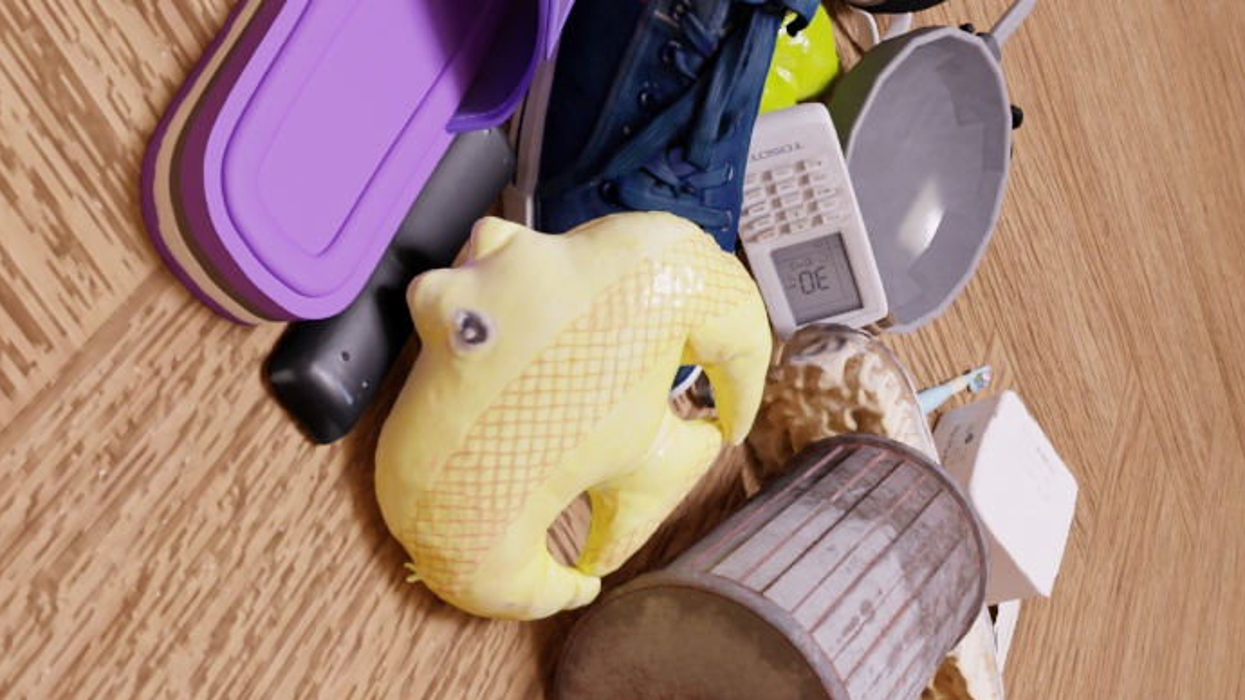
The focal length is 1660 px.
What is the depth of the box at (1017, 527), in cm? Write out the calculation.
Edge pixels: (940, 419), (1007, 651)
Physical size ≈ 15.4 cm
Apparent size = √((1007 − 940)² + (651 − 419)²) = 241 px
Distance = focal length × physical size / apparent size = 1660 × 15.4 / 241 = 106.1 cm
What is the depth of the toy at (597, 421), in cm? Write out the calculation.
Edge pixels: (509, 220), (509, 620)
Physical size ≈ 14.8 cm
Apparent size = 620 − 220 = 400 px
Distance = focal length × physical size / apparent size = 1660 × 14.8 / 400 = 61.4 cm
